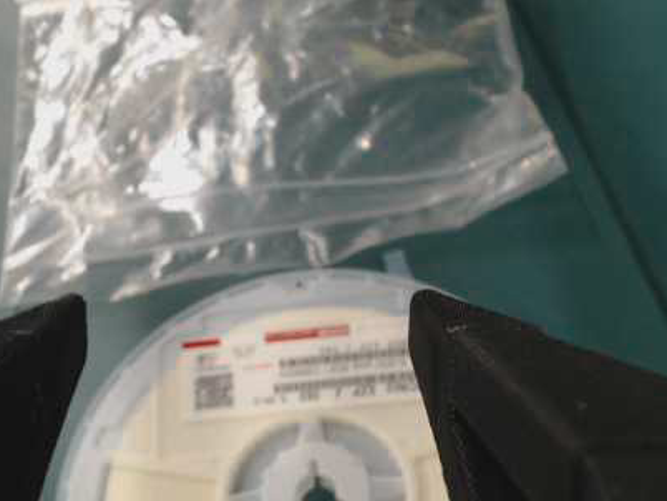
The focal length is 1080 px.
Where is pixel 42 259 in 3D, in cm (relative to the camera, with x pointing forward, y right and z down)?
(43.0, -11.8, 0.4)

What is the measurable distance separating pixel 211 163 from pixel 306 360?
10.3cm

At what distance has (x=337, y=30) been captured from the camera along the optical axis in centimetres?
47.6

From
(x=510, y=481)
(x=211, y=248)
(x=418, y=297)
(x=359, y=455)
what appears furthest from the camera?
(x=211, y=248)

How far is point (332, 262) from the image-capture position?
41.8 cm

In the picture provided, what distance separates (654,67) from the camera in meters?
0.460

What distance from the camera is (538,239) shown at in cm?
41.5

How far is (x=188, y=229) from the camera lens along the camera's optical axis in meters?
0.432

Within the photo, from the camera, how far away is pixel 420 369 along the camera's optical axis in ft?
0.490

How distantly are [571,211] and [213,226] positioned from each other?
0.139 m

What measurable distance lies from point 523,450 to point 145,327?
320mm

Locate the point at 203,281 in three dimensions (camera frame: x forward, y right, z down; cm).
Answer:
(41.8, -5.1, 1.2)

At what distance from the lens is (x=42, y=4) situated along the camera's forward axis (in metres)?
0.514

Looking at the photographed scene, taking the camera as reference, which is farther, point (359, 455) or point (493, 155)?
point (493, 155)

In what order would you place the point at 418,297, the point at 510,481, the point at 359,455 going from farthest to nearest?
the point at 359,455
the point at 418,297
the point at 510,481

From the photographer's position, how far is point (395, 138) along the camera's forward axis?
44.3cm

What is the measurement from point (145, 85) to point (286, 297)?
131 mm

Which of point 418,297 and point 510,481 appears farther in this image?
point 418,297

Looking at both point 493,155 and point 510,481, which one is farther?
point 493,155

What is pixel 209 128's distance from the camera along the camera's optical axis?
0.456m

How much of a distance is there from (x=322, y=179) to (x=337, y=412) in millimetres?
103

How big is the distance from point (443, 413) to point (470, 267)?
0.277 meters

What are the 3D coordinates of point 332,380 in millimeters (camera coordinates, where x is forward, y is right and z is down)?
(384, 0, 46)
